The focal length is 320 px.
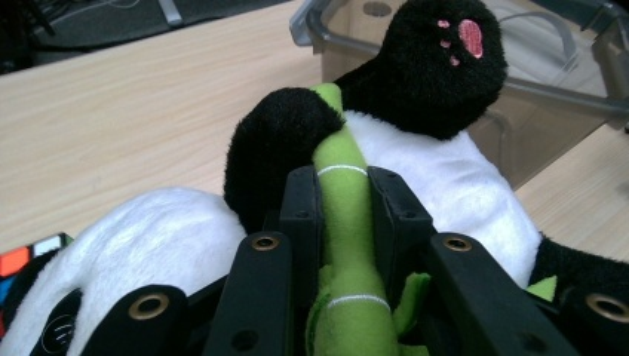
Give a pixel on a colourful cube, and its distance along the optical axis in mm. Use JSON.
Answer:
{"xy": [30, 257], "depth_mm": 199}

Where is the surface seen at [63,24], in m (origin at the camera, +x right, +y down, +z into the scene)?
(-1.230, -0.753, 1.569)

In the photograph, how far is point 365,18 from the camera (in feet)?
1.121

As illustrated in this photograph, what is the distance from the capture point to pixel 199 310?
6.5 centimetres

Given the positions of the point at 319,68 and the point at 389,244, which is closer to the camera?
the point at 389,244

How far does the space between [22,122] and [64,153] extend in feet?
0.241

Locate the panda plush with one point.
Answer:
(460, 184)

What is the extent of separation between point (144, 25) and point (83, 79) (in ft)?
4.848

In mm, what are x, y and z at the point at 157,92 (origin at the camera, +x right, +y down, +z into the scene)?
(-181, -99, 374)

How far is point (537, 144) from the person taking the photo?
0.784 ft

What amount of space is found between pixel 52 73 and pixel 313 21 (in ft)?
1.159

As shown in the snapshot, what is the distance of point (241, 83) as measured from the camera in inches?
15.33

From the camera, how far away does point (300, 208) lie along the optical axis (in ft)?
0.261

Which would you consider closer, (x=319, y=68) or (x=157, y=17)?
(x=319, y=68)

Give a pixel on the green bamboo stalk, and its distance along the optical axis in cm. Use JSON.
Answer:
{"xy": [341, 184], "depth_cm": 10.1}

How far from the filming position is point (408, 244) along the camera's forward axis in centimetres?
7.6

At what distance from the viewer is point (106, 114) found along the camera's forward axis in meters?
0.351

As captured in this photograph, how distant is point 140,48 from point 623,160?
0.590m

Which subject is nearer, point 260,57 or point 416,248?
point 416,248

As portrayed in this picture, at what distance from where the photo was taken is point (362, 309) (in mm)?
76
